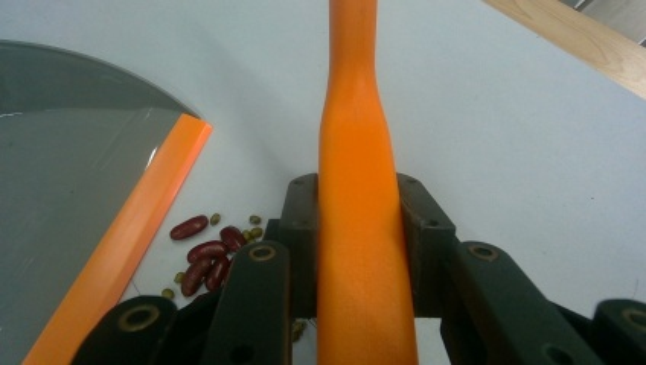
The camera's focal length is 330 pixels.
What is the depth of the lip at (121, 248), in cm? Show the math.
Physical span ≈ 1.9 cm
Edge pixels: (103, 236), (139, 259)
Apparent span = √((139 - 103)² + (259 - 236)²) = 43 px
Depth = focal length · physical span / apparent span = 330 · 1.9 / 43 = 14.6 cm
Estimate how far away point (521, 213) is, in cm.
16.7
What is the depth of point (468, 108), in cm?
20.0
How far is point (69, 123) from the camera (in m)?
0.174
